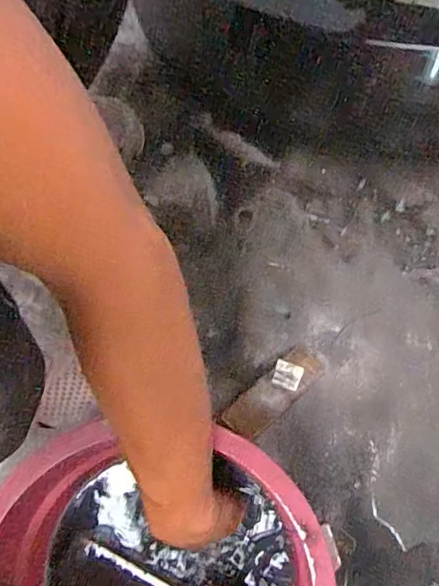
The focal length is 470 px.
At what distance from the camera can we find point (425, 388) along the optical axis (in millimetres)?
549

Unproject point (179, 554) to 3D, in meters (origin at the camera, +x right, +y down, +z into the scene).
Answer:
(-0.036, 0.242, 0.410)

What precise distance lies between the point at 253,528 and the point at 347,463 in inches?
6.94

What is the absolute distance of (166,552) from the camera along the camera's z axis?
1.356 feet

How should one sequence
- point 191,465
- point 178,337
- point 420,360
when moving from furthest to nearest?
point 420,360 → point 191,465 → point 178,337

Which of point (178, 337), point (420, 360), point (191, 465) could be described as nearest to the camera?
point (178, 337)

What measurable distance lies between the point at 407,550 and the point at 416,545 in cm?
1.3

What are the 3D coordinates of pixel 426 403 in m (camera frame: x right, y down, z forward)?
(0.259, 0.137, 0.543)

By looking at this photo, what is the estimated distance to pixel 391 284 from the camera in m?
0.60

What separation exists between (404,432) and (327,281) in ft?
0.70

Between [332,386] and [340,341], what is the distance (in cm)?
5.9

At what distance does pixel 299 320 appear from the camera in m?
0.59

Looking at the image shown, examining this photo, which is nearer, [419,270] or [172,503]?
[172,503]

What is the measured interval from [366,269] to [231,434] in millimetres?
343

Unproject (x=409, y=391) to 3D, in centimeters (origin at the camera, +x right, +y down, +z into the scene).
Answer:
(23.8, 12.4, 55.1)

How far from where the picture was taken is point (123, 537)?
0.42 metres

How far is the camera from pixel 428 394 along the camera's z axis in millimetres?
546

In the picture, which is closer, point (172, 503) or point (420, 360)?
point (172, 503)

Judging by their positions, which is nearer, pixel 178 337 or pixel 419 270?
pixel 178 337

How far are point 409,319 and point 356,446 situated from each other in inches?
6.89

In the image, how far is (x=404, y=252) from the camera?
0.61 meters

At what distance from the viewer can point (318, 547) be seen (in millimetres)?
317

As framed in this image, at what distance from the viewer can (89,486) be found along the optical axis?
426 millimetres
